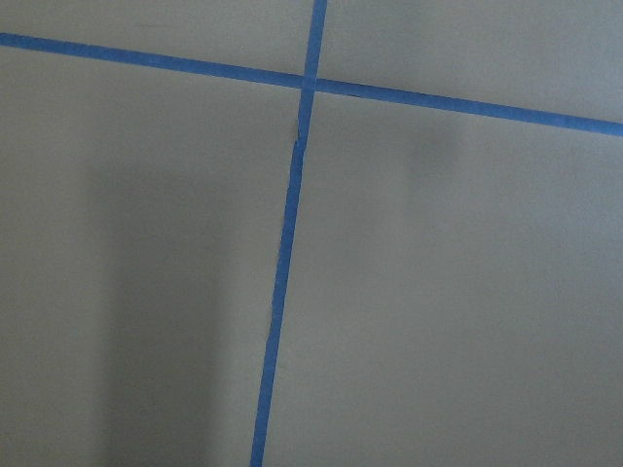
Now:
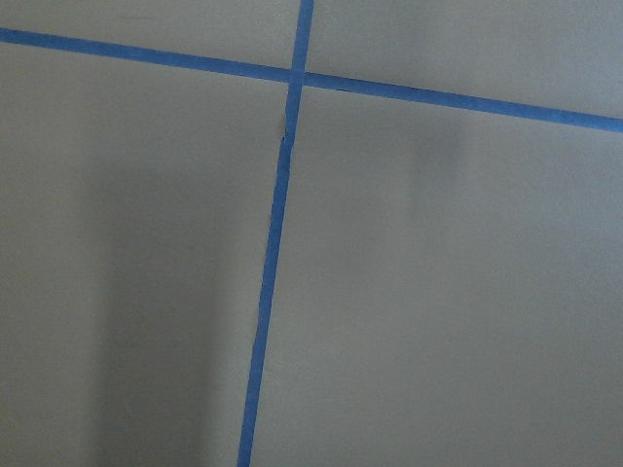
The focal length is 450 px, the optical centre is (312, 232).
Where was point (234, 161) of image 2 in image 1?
[248, 164]
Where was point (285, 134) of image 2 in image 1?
[298, 138]
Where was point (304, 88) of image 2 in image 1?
[316, 93]
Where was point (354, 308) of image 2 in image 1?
[364, 307]
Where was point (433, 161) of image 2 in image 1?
[441, 164]
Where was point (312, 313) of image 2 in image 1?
[324, 311]
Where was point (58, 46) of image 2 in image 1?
[79, 53]
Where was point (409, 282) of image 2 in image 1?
[417, 281]
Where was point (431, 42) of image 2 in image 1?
[439, 49]
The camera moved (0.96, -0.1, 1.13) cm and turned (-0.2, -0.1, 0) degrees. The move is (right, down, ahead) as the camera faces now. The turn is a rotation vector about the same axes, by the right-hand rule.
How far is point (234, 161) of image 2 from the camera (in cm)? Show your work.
Match in image 1: (248, 164)
Lens distortion: small
With the camera's turn undone = (248, 164) rotated by (0.2, 0.1, 0) degrees = (249, 162)
Shift in x = 249 - 234 = 15 px
Pixels from centre = 249 - 312 = -63 px
Depth = (focal length * move right - pixels from centre * move ahead) / shift = (450 * 0.96 - (-63) * 1.13) / 15 = (432 - (-71.19)) / 15 = 503.19 / 15 = 33.5 cm
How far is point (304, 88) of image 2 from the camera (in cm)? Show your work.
Match in image 1: (316, 93)
Lens distortion: small
With the camera's turn undone = (316, 93) rotated by (0.2, 0.1, 0) degrees = (317, 91)
Shift in x = 317 - 304 = 13 px
Pixels from centre = 317 - 312 = 5 px
Depth = (focal length * move right - pixels from centre * move ahead) / shift = (450 * 0.96 - 5 * 1.13) / 13 = (432 - 5.65) / 13 = 426.35 / 13 = 32.8 cm
